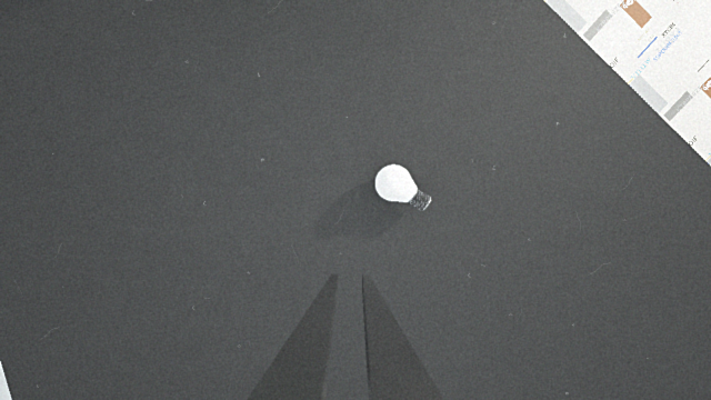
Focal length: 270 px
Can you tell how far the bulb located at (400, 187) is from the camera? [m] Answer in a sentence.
In this image, the depth of the bulb located at (400, 187) is roughly 0.171 meters.
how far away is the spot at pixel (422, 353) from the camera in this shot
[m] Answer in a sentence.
Looking through the camera, the spot at pixel (422, 353) is about 0.209 meters away.
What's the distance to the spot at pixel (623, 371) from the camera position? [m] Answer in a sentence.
From the viewpoint of this photo, the spot at pixel (623, 371) is 0.211 meters away.
